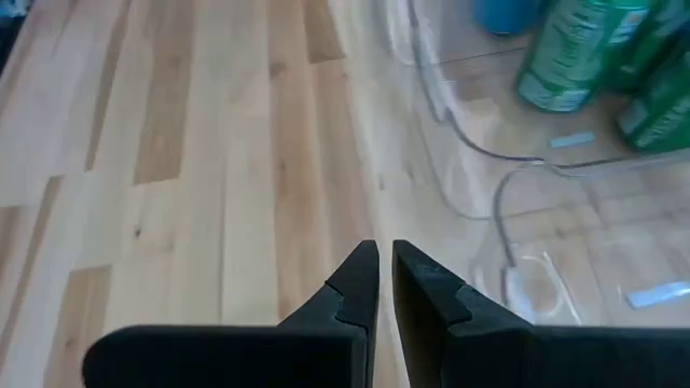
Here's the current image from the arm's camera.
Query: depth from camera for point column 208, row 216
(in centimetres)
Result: 30cm
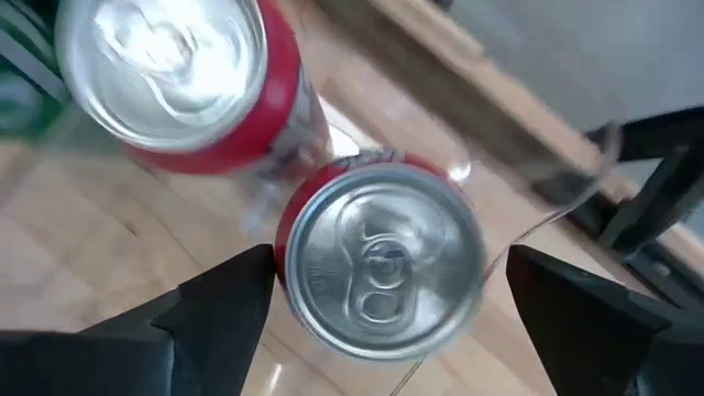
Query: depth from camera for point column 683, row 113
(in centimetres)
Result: 21cm
